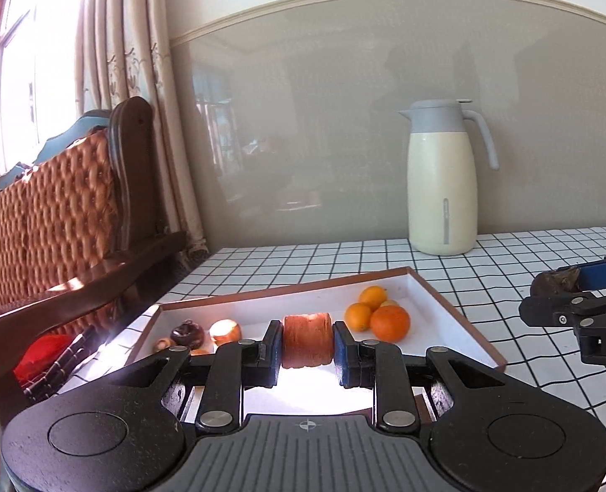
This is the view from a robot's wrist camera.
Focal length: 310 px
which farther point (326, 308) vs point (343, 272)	point (343, 272)
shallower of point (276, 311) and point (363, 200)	point (276, 311)
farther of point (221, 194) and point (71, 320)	point (221, 194)
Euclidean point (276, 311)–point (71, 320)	324 mm
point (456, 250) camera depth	503 mm
